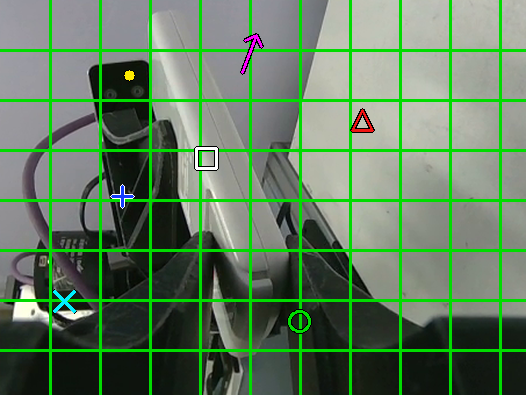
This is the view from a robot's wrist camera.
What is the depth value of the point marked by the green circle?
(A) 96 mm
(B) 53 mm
(A) 96 mm
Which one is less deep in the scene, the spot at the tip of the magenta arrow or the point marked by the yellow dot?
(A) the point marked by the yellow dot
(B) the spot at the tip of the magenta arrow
(A) the point marked by the yellow dot
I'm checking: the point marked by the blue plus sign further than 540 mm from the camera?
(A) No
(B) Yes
(A) No
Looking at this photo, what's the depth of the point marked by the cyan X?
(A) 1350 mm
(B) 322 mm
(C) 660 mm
(B) 322 mm
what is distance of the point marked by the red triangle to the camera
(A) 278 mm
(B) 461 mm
(B) 461 mm
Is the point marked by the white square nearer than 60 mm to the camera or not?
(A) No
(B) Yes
(A) No
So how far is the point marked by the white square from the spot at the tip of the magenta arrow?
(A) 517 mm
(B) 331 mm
(A) 517 mm
